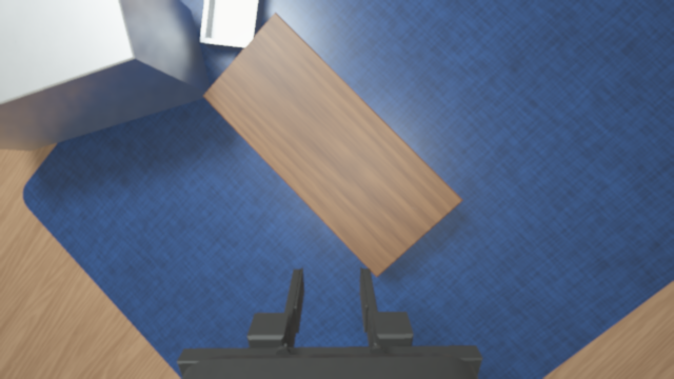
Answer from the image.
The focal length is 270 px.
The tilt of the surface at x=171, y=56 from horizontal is 90 deg.
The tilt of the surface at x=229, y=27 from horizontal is 0 deg.
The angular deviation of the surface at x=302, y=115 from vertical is 90 deg.
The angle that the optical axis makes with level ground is 82 deg.
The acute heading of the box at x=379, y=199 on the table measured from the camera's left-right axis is 45 deg.
